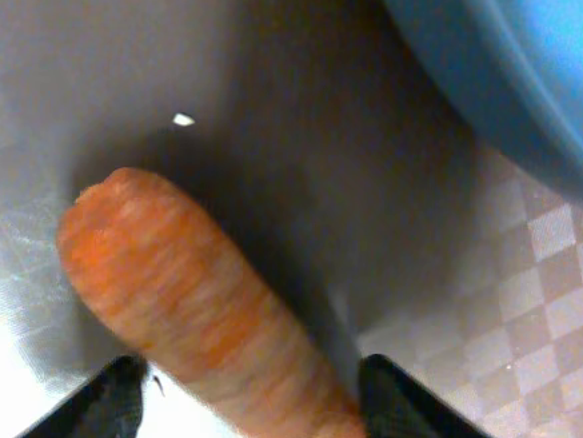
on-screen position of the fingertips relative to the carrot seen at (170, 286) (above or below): Below
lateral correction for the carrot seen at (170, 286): Left
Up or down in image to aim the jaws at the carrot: Up
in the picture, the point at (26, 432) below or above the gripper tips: Below
